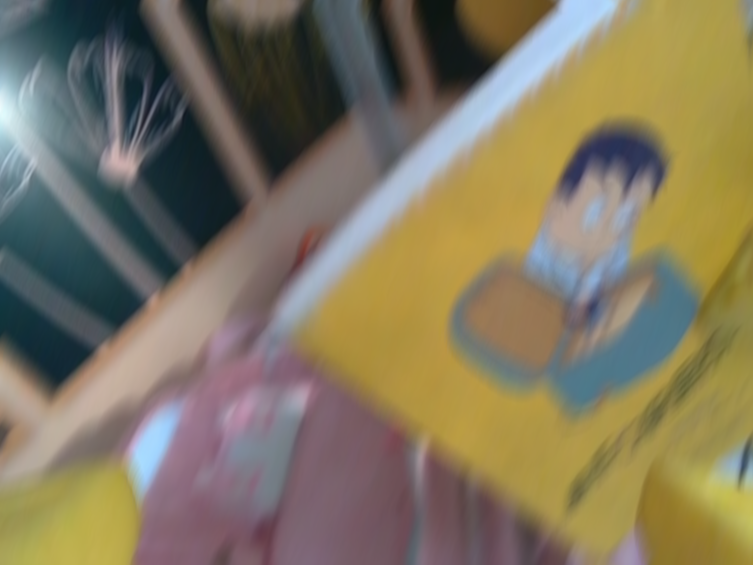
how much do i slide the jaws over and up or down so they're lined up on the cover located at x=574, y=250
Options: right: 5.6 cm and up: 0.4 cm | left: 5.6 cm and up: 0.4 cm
right: 5.6 cm and up: 0.4 cm
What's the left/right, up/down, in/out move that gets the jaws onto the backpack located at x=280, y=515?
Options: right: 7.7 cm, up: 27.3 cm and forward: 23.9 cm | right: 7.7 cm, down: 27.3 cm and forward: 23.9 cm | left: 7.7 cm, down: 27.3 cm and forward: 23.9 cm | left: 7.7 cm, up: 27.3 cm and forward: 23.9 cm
left: 7.7 cm, down: 27.3 cm and forward: 23.9 cm
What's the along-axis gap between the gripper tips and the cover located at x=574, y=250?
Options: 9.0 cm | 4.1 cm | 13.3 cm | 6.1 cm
9.0 cm
